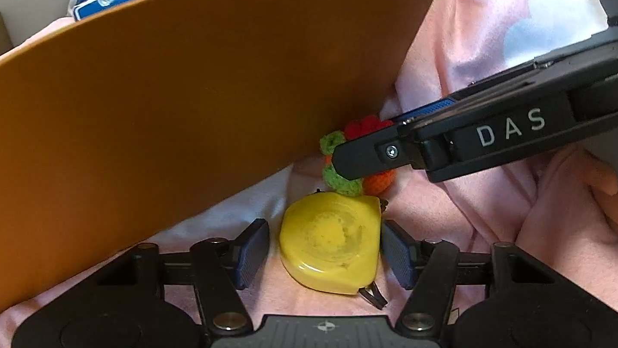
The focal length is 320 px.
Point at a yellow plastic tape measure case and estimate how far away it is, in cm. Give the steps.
Location: (331, 244)
Edge pixels: (278, 236), (380, 248)
Span in the image = sqrt((380 - 278)^2 + (248 - 236)^2) = 103 px
True span ≈ 4.7 cm
Distance from the camera = focal length * true span / span in the image = 320 * 4.7 / 103 = 14.6 cm
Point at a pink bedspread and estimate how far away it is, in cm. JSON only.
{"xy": [475, 14], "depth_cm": 17.9}
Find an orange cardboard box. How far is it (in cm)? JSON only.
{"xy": [174, 87], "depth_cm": 8.9}
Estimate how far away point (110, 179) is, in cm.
9.6
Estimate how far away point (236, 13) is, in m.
0.084
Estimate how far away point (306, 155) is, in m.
0.179
